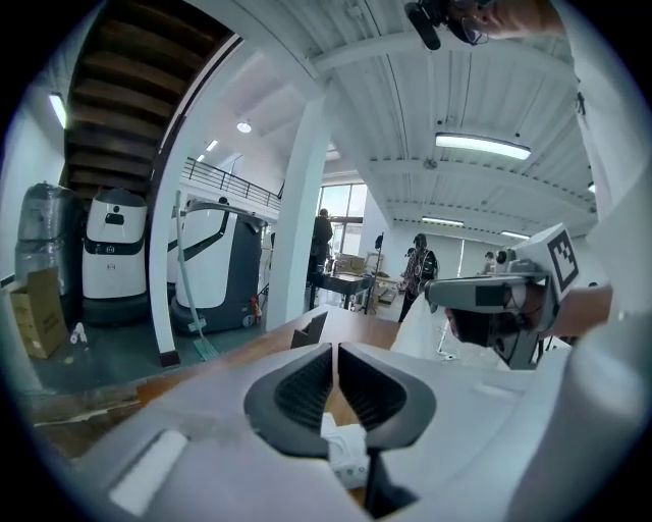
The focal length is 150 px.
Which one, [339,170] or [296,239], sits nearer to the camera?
[296,239]

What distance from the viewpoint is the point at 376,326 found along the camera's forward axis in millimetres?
776

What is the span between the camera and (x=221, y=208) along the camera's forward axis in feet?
3.280

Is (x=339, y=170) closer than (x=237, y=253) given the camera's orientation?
No

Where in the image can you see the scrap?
(344,450)

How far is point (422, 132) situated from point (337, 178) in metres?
4.819

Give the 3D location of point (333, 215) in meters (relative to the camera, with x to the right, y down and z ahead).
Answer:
(0.154, -2.011, 6.204)

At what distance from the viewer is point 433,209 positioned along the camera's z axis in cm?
348.7

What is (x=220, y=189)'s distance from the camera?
14.878 feet

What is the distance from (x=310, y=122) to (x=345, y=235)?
16.353ft

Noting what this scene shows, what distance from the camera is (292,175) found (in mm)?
1135

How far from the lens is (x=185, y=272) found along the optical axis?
682 mm

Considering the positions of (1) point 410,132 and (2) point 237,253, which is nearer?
(2) point 237,253

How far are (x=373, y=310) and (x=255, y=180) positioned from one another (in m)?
6.483

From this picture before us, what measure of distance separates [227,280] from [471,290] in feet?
4.479

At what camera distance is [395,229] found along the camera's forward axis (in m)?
5.160

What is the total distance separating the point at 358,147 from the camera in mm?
1849

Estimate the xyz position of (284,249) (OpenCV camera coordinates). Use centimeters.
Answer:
(-34.6, -11.4, 114.9)
